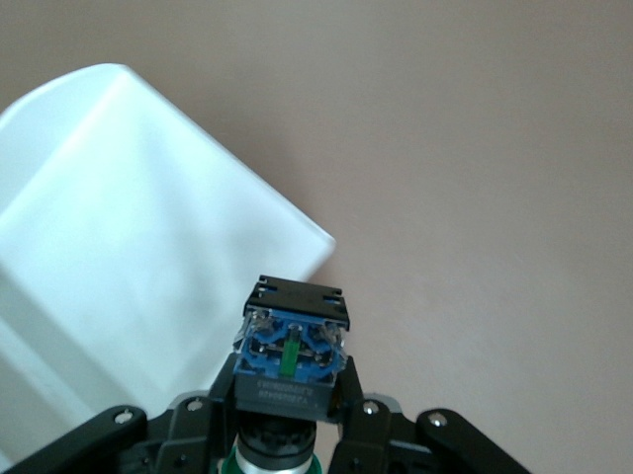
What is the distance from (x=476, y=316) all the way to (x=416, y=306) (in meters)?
0.059

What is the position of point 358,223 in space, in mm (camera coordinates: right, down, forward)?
(41, -15, 395)

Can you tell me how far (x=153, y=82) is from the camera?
42.6cm

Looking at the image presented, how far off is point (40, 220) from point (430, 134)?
0.392 meters

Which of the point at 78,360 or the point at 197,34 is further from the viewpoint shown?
the point at 197,34

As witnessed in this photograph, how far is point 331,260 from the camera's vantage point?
39.5 centimetres

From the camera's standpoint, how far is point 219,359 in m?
0.336

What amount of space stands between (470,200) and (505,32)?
18.0 centimetres

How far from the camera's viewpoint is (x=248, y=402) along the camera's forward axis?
0.417 feet

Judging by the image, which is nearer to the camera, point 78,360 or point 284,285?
point 284,285

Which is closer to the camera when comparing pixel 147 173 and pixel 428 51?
pixel 147 173

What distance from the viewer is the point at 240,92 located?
1.362 ft

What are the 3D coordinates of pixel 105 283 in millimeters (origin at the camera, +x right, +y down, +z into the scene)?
(-200, 43, 356)

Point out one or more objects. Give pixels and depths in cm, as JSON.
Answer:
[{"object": "button", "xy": [291, 353], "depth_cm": 12.7}]

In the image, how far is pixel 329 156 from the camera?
0.402 metres

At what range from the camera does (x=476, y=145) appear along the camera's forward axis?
1.270ft

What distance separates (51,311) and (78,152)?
0.502 feet

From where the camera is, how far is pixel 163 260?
351mm
